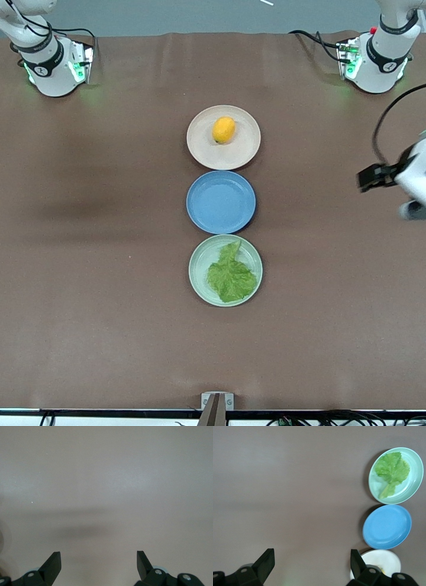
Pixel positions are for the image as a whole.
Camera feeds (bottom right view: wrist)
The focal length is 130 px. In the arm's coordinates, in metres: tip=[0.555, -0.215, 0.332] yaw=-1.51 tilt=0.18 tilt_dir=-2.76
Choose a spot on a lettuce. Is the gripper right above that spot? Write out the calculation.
Lettuce: at (392, 467)
Where the gripper would land: (312, 501)
Gap right in the image ≈ 0.286 m
Gap up in the image ≈ 0.119 m
Image right, in the arm's axes = (cos(yaw), sin(yaw)) = (cos(-1.51), sin(-1.51)) = (0.061, -0.998)
Image up, in the arm's axes = (-sin(yaw), cos(yaw)) = (0.998, 0.061)
Move = gap right · image right + gap up · image up = 0.286 · (0.061, -0.998) + 0.119 · (0.998, 0.061) = (0.136, -0.278) m
Target = tip + move = (0.555, -0.215) + (0.136, -0.278) = (0.691, -0.493) m
Length of the move = √(0.136² + (-0.278)²) = 0.309 m
Lined up (within 0.02 m)? 0.309 ≥ 0.02, so no
